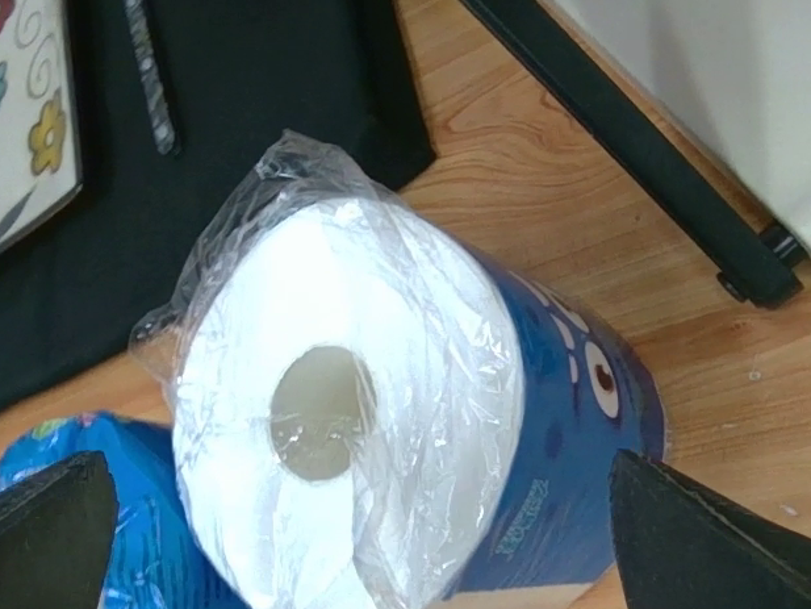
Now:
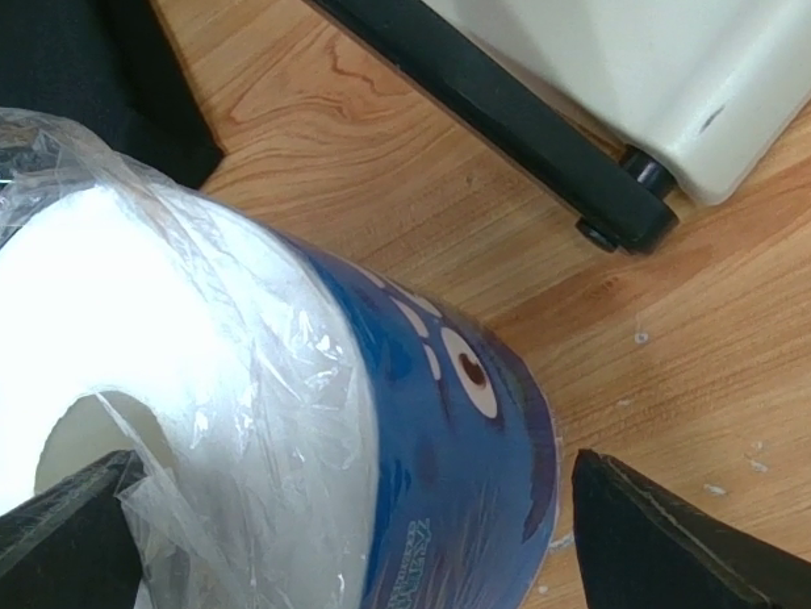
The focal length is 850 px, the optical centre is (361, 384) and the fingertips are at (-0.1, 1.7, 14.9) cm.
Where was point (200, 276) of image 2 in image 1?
[418, 289]
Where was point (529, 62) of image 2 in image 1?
[702, 134]
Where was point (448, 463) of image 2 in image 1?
[570, 445]
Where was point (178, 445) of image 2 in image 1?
[382, 393]
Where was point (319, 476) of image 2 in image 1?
[476, 434]
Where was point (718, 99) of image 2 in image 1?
out of view
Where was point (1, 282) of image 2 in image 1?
[270, 255]
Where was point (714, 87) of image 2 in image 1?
out of view
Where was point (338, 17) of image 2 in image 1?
[544, 83]
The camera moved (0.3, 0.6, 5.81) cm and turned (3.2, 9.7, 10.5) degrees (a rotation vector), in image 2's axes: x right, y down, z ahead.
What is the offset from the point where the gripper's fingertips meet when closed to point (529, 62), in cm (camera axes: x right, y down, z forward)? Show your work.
Match in image 1: (702, 134)
Lens distortion: small
Without the rotation = (702, 134) rotated by (-3.2, -9.7, -10.5) degrees = (498, 153)
Shift in y = 153 - 62 = 91 px
Pixels from centre = 153 - 384 = -231 px
Depth = (focal length * move down - pixels from centre * move ahead) / shift = (850 * 0.6 - (-231) * 5.81) / 91 = (510 - (-1342.11)) / 91 = 1852.11 / 91 = 20.4 cm
Right of the camera = (x - centre x) * depth / focal length = (529 - 361) * 20.4 / 850 = 4.0 cm
Down from the camera = (y - centre y) * depth / focal length = (62 - 384) * 20.4 / 850 = -7.7 cm
Offset = (right, down, depth) - fingertips = (4.0, -7.7, 20.4) - (-0.1, 1.7, 14.9) = (4.1, -9.4, 5.5) cm
Would the fingertips close on that exact spot? no
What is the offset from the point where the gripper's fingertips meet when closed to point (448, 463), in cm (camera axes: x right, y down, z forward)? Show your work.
Match in image 1: (570, 445)
Lens distortion: small
Without the rotation = (570, 445) rotated by (-3.2, -9.7, -10.5) degrees = (435, 465)
Shift in x = 435 - 448 = -13 px
Pixels from centre = 435 - 361 = 74 px
Depth = (focal length * move right - pixels from centre * move ahead) / shift = (850 * 0.3 - 74 * 5.81) / (-13) = (255 - 429.94) / (-13) = -174.94 / (-13) = 13.5 cm
Right of the camera = (x - centre x) * depth / focal length = (448 - 361) * 13.5 / 850 = 1.4 cm
Down from the camera = (y - centre y) * depth / focal length = (463 - 384) * 13.5 / 850 = 1.3 cm
Offset = (right, down, depth) - fingertips = (1.4, 1.3, 13.5) - (-0.1, 1.7, 14.9) = (1.5, -0.4, -1.4) cm
Would the fingertips close on that exact spot? maybe
